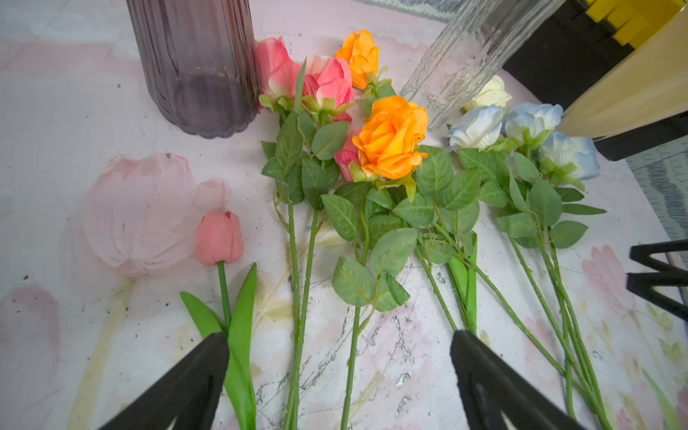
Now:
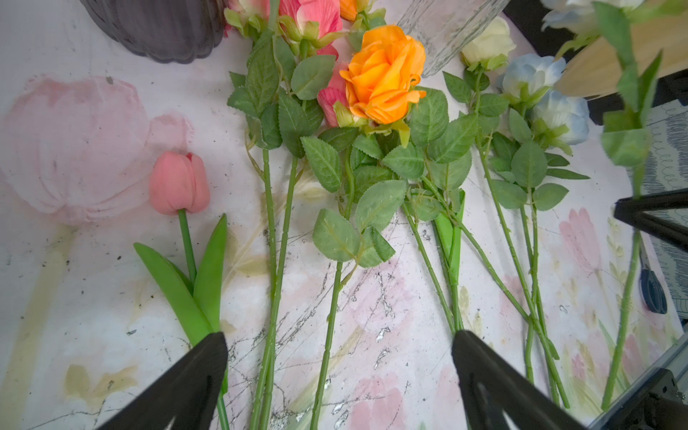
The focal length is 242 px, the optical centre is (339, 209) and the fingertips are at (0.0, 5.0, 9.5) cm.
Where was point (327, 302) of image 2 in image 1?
[347, 347]
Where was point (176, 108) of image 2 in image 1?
[218, 173]
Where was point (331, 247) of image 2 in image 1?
[350, 293]
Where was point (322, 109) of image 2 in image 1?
[338, 167]
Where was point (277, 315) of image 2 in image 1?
[300, 359]
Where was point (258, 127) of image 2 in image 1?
[285, 188]
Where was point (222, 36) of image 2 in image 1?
[256, 113]
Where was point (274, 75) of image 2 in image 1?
[298, 143]
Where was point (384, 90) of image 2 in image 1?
[390, 155]
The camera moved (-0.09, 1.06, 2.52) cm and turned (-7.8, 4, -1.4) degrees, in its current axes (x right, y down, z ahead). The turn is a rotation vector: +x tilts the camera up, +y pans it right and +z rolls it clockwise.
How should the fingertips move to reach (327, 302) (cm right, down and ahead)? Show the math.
Match in image 1: (347, 347)
Lens distortion: small
With the camera's turn undone = (347, 347) rotated by (7.8, -4, 1.4) degrees = (327, 306)
Parallax in y = 306 - 302 = 4 px, too small to triangulate
Estimated depth ≈ 22.0 cm
Right of the camera ≈ -1.1 cm
Down from the camera ≈ 8.0 cm
From the fingertips = (right, down, depth) - fingertips = (-1.1, 8.0, 22.0) - (0.0, 5.0, 9.5) = (-1.1, 3.0, 12.5) cm
Between the fingers? no
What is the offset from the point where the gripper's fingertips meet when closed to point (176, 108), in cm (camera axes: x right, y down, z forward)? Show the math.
Match in image 1: (218, 173)
Lens distortion: small, but non-square pixels can throw off triangulation
Estimated depth ≈ 20.3 cm
Right of the camera ≈ -13.7 cm
Down from the camera ≈ -8.0 cm
From the fingertips = (right, down, depth) - fingertips = (-13.7, -8.0, 20.3) - (0.0, 5.0, 9.5) = (-13.7, -13.0, 10.8) cm
Between the fingers? no
